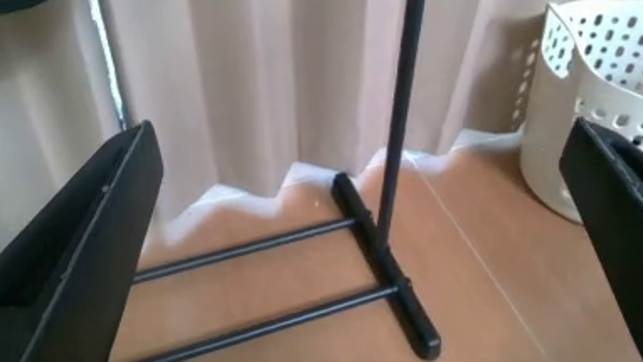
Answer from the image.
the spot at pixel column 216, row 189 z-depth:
109.1 cm
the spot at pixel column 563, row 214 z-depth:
108.4 cm
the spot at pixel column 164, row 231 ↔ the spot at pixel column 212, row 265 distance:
12.1 cm
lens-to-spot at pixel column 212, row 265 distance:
100.3 cm
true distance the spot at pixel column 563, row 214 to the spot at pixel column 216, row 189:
68.5 cm
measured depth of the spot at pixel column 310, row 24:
90.9 cm
